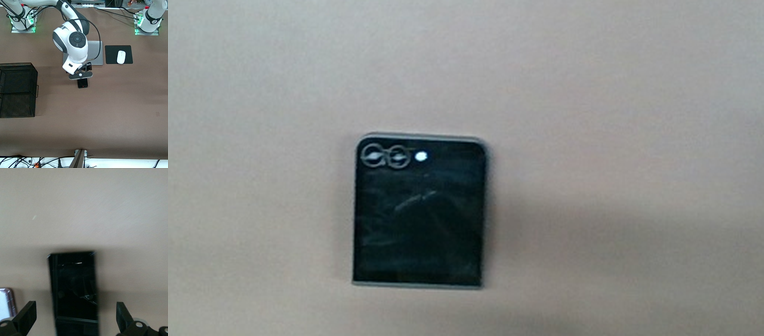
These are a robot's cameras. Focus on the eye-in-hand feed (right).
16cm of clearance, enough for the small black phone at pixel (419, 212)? Yes
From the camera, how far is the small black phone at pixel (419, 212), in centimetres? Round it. Approximately 32cm
